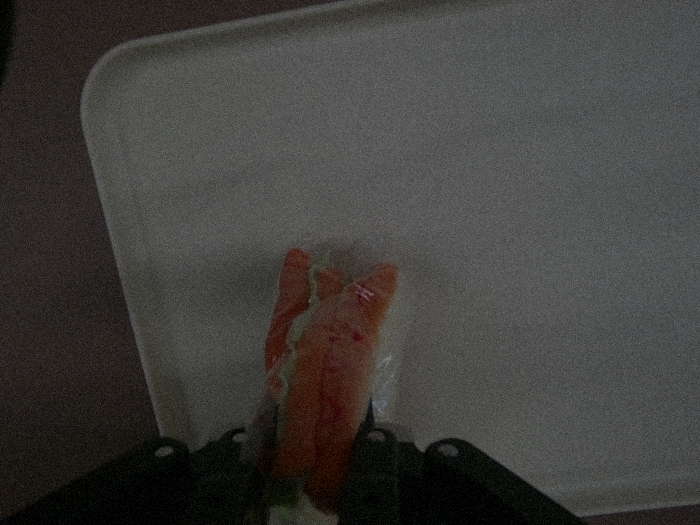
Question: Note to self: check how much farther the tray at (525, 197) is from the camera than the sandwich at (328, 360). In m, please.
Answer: 0.065

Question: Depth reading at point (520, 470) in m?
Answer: 0.230

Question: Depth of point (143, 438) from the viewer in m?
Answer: 0.237

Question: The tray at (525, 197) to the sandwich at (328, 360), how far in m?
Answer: 0.130

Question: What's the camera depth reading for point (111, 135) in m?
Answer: 0.205

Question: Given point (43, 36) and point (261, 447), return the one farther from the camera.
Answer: point (43, 36)

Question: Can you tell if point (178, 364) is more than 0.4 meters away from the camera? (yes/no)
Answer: No.

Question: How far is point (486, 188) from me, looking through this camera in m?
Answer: 0.206

